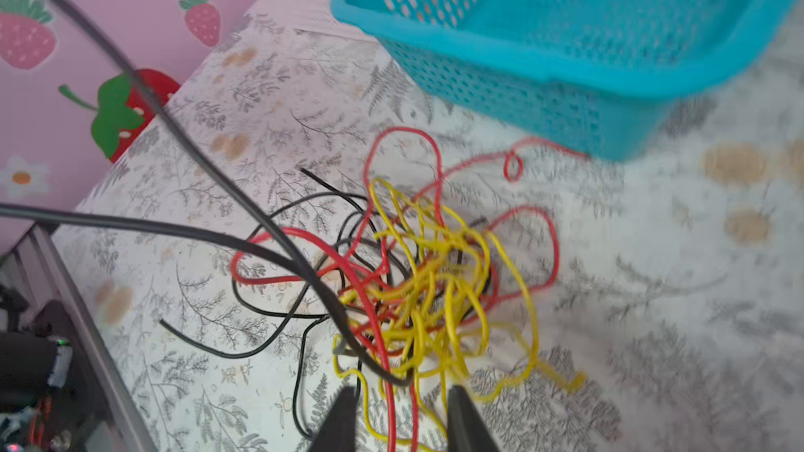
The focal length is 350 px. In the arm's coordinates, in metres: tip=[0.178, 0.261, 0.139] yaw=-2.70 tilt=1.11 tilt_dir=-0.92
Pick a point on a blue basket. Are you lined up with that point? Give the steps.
Blue basket: at (560, 20)
Spot straight below the gripper: (485, 435)
Error right in the image ≈ 0.110 m
Error up in the image ≈ 0.292 m
Image right, in the arm's axes = (cos(yaw), sin(yaw)) = (cos(-2.70), sin(-2.70)) = (-0.904, -0.427)
Image up, in the arm's axes = (-sin(yaw), cos(yaw)) = (0.427, -0.904)
Move = error right × image right + error up × image up = 0.110 × (-0.904, -0.427) + 0.292 × (0.427, -0.904) = (0.025, -0.311) m
Goal = tip + move = (0.178, 0.261) + (0.025, -0.311) = (0.203, -0.050) m
Length of the move = √(0.025² + (-0.311)²) = 0.312 m
Lined up (within 0.02 m)? 0.312 ≥ 0.02, so no
